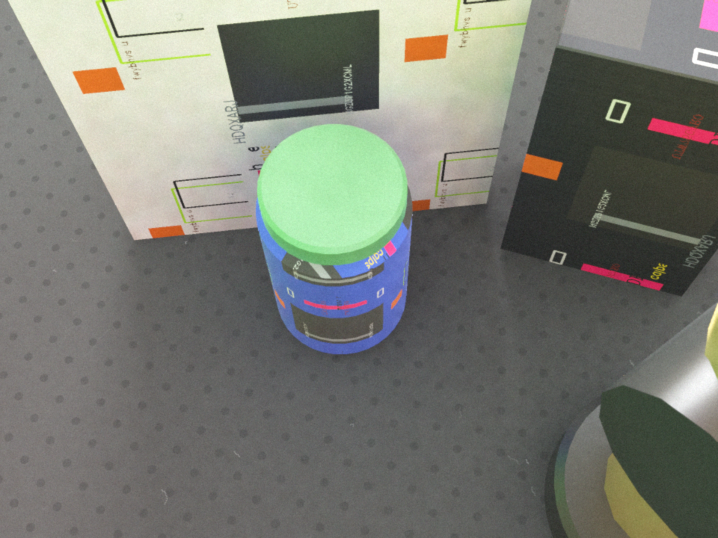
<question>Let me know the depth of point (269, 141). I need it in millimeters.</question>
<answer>about 439 mm</answer>
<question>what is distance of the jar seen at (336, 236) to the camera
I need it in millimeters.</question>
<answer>about 377 mm</answer>
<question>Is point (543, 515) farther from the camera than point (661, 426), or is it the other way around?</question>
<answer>point (543, 515)</answer>
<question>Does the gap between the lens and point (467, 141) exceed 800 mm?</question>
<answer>no</answer>
